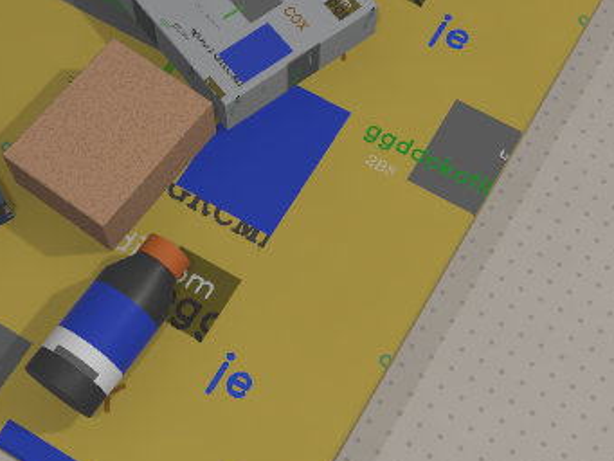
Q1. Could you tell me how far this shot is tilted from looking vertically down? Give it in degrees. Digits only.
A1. 24

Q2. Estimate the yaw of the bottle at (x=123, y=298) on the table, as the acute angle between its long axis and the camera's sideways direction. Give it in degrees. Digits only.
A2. 56

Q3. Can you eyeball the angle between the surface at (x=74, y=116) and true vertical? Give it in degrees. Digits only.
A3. 90

